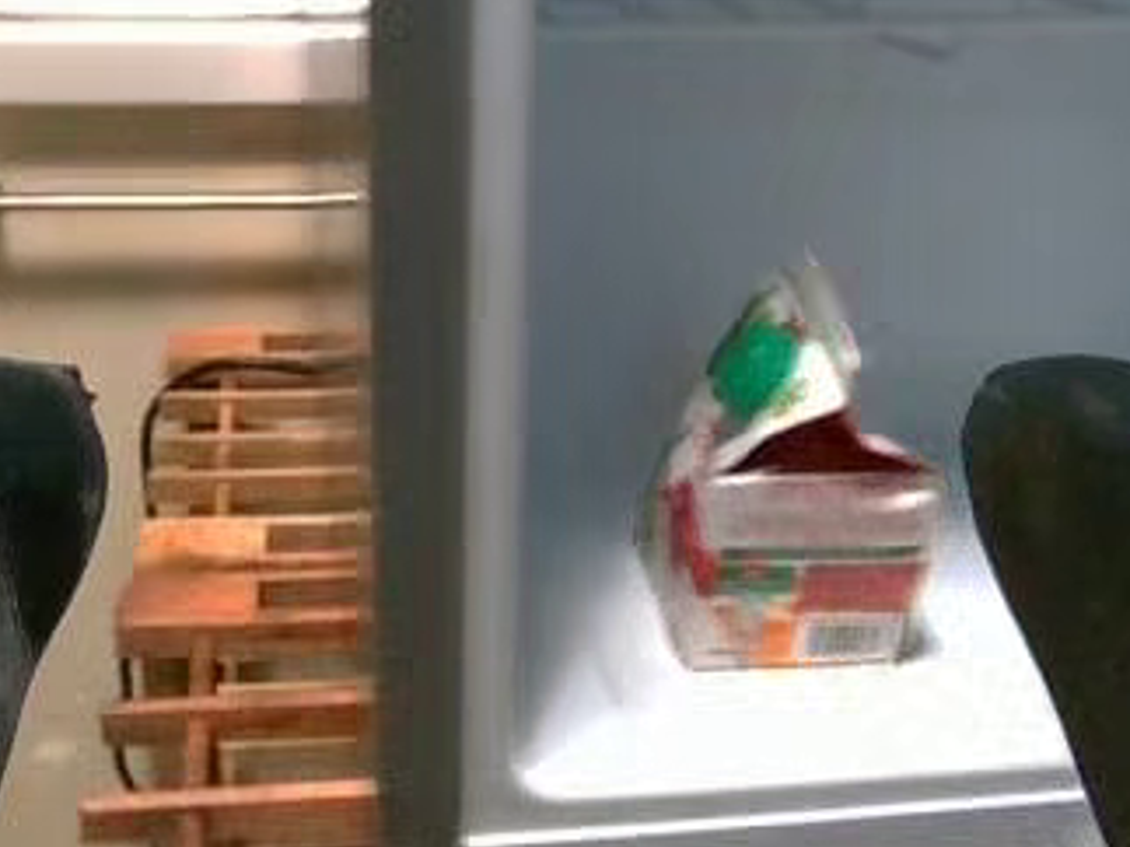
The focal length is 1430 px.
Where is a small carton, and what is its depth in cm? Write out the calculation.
Location: (788, 526)
Opposite edges: (790, 278), (790, 666)
Apparent size = 666 − 278 = 388 px
Real size ≈ 11.7 cm
Depth = focal length × real size / apparent size = 1430 × 11.7 / 388 = 43.1 cm
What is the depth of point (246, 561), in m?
0.54
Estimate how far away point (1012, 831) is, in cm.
39.2
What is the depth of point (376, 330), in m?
0.33
